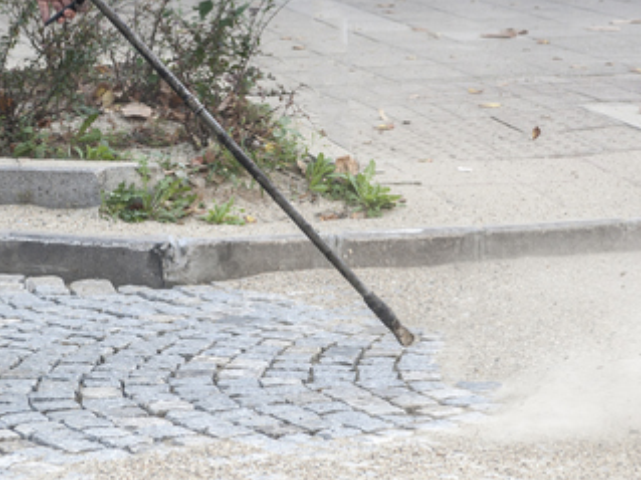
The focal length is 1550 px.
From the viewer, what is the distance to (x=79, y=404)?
4077 mm

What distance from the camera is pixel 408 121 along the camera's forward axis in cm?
746

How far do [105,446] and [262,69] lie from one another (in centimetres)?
468

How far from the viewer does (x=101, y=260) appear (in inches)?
215

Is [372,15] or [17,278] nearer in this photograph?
[17,278]

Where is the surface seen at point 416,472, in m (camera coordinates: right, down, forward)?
(0.22, 0.54, 3.56)

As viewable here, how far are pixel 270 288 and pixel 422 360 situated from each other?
0.98 m

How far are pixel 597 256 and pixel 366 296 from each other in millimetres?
1629

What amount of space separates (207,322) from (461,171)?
1.97 metres

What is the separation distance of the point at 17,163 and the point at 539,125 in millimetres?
2628

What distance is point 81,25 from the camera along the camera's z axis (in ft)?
20.6

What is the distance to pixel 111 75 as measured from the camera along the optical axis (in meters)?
6.81

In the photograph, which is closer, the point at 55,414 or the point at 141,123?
the point at 55,414

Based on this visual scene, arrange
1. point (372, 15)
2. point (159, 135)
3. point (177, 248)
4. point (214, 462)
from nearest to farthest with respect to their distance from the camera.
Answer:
point (214, 462) < point (177, 248) < point (159, 135) < point (372, 15)

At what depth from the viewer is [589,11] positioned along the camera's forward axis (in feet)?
35.6

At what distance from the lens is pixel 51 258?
18.0 feet

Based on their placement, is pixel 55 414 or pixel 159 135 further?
pixel 159 135

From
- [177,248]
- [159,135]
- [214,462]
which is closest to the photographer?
[214,462]

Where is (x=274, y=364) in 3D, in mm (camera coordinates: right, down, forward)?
(-133, 359, 4463)

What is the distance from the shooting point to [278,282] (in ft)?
17.8

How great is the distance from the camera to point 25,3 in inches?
251

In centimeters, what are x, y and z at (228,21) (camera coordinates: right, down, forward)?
(-37, -88, 624)

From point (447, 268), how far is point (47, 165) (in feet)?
5.21
